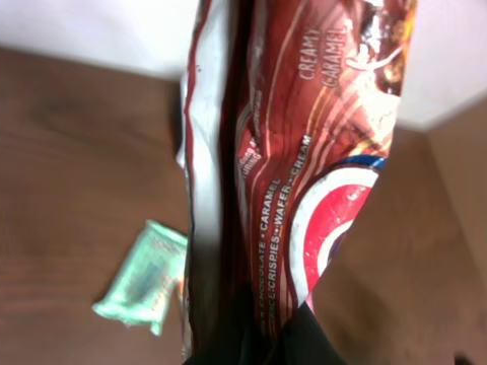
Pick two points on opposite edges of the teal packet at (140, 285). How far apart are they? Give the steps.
Actual size ≈ 13.0 cm
Endpoints: (125, 323), (164, 227)
Apparent size = √((164 - 125)² + (323 - 227)²) = 104 px
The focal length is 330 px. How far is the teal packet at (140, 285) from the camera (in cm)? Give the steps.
Depth = focal length · actual size / apparent size = 330 · 13.0 / 104 = 41.2 cm
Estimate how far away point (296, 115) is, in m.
0.08
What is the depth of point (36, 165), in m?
0.41
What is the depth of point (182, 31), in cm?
45.4
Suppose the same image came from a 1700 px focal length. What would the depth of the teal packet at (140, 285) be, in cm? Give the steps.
Depth = focal length · actual size / apparent size = 1700 · 13.0 / 104 = 212.5 cm
